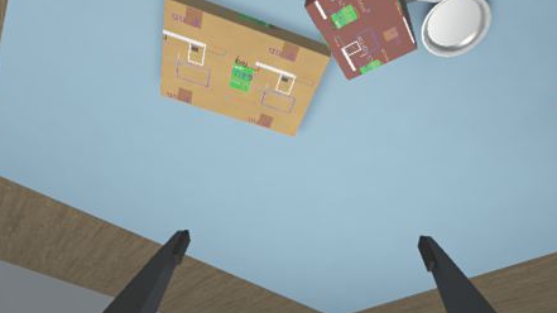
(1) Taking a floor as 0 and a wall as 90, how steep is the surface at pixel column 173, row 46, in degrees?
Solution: 0
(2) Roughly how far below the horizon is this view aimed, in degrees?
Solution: 44
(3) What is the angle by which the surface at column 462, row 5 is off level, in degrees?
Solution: 0
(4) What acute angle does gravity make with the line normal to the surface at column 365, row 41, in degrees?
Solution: 0
